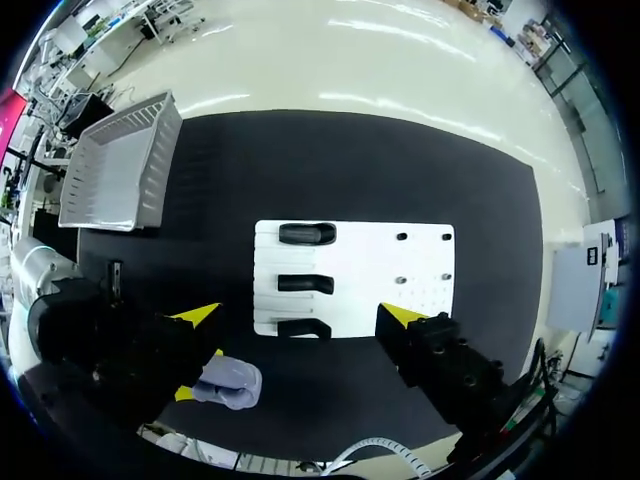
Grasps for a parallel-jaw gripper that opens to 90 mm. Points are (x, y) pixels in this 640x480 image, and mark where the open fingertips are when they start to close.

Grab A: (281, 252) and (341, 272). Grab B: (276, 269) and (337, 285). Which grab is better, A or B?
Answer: B

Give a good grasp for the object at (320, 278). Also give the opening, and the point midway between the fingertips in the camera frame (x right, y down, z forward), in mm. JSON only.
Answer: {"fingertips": [[305, 265], [305, 298]], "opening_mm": 42, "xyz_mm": [-3, 61, 261]}

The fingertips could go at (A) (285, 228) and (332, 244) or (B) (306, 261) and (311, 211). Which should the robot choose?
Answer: B

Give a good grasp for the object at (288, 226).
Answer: [[307, 218], [307, 254]]

